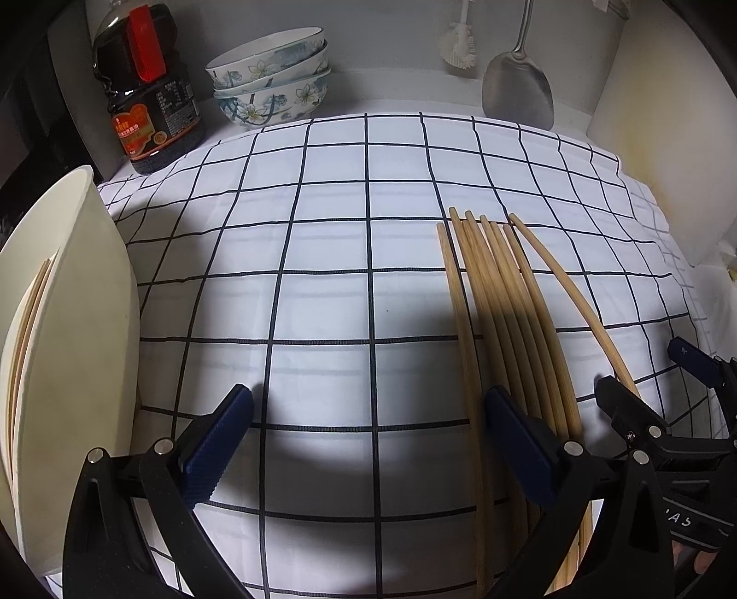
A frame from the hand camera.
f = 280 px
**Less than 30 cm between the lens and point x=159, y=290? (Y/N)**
Y

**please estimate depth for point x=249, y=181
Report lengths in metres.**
It's 0.181 m away.

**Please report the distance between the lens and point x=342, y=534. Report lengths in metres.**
I'd estimate 0.084 m.

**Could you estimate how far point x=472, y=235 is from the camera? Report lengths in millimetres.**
About 155 mm from the camera.

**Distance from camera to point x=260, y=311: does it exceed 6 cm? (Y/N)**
Y

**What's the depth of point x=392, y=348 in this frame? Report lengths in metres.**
About 0.124 m from the camera.

